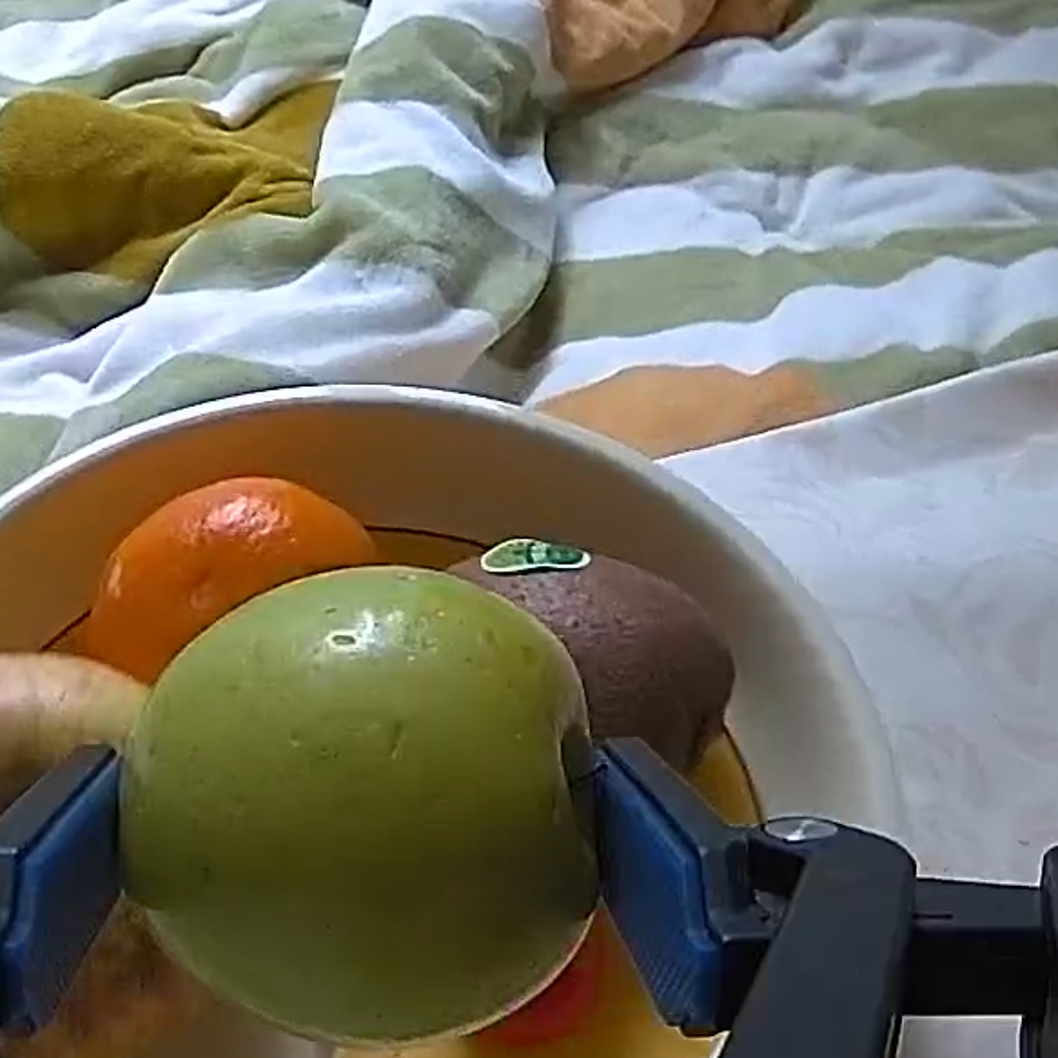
In the camera image, is the green apple up or down from the orange at column 235, row 538? Return JSON.
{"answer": "down"}
width of the green apple less than 0.021 metres? Return JSON.
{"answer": false}
